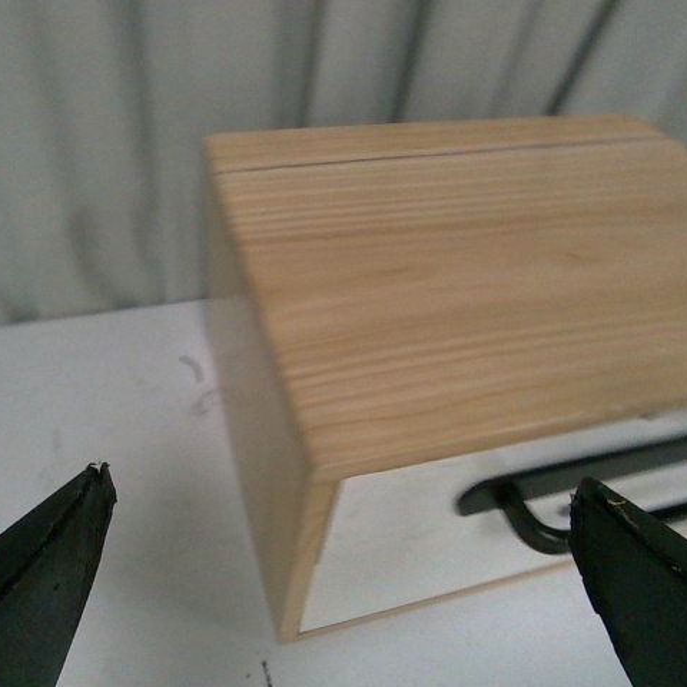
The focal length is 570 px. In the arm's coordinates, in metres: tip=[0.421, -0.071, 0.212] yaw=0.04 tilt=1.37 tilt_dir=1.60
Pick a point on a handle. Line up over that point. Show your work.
Handle: pixel (505, 493)
Spot straight below the gripper: (289, 659)
Offset right in the image ≈ 0.102 m
Offset up in the image ≈ 0.088 m
Image right, in the arm's axes = (cos(yaw), sin(yaw)) = (cos(0.04), sin(0.04)) = (0.999, 0.040)
Image up, in the arm's axes = (-sin(yaw), cos(yaw)) = (-0.040, 0.999)
Move = offset right · image right + offset up · image up = 0.102 · (0.999, 0.040) + 0.088 · (-0.040, 0.999) = (0.098, 0.092) m
Goal = tip + move = (0.421, -0.071) + (0.098, 0.092) = (0.519, 0.021) m
Distance to move = √(0.098² + 0.092²) = 0.134 m
Lined up to begin with (within 0.02 m)? 0.134 ≥ 0.02, so no
